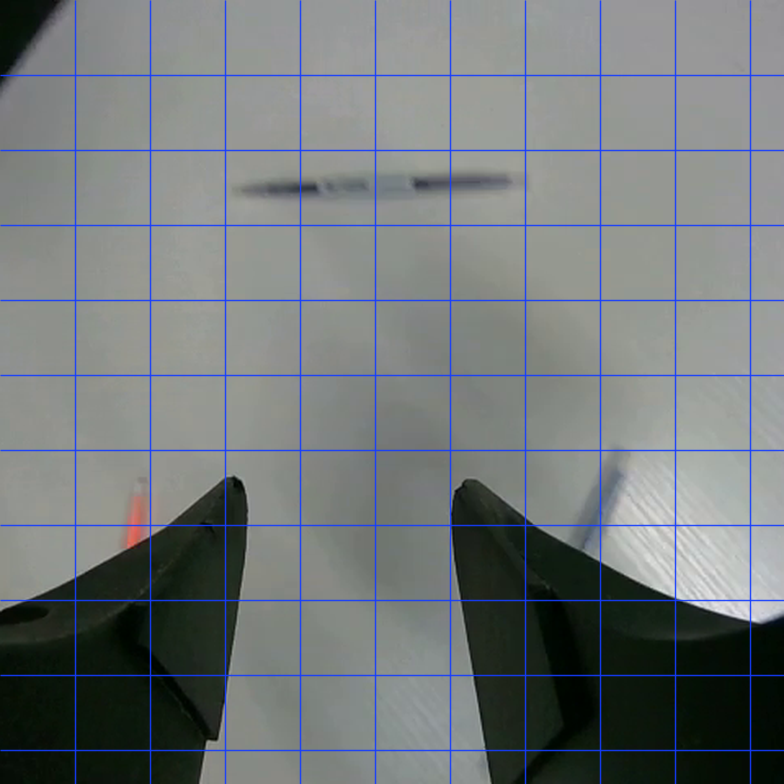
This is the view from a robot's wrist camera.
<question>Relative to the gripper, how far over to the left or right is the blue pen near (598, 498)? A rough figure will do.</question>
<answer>Right: 105 mm.</answer>
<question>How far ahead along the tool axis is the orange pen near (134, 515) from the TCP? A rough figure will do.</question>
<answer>Approximately 101 mm.</answer>
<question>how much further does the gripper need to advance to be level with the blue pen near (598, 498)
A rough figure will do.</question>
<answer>Approximately 66 mm.</answer>
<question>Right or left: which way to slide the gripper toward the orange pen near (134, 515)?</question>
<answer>Left.</answer>
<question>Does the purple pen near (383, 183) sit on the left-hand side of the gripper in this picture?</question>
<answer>No.</answer>
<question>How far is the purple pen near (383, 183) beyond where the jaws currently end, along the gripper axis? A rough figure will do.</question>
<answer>Approximately 207 mm.</answer>
